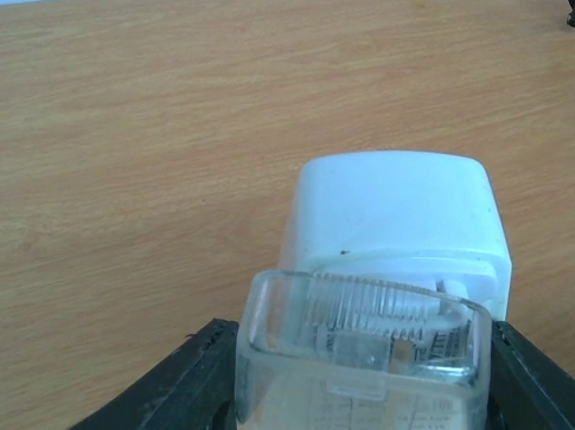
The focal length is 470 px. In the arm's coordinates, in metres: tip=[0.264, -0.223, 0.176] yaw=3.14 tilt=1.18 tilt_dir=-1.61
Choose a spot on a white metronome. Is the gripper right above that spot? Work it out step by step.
White metronome: pixel (396, 215)
Where the gripper would land: (359, 349)
Error right in the picture ~ 0.004 m
Error up in the picture ~ 0.015 m
Picture right, in the arm's axes = (cos(yaw), sin(yaw)) = (cos(3.14), sin(3.14)) = (-1.000, 0.002)
Picture up, in the arm's axes = (-sin(yaw), cos(yaw)) = (-0.002, -1.000)
Move = error right * picture right + error up * picture up = 0.004 * (-1.000, 0.002) + 0.015 * (-0.002, -1.000) = (-0.004, -0.015) m
New position = tip + move = (0.264, -0.223) + (-0.004, -0.015) = (0.260, -0.238) m
Distance to move = sqrt((-0.004)**2 + (-0.015)**2) = 0.016 m
Lined up (within 0.02 m)? 0.016 < 0.02, so yes
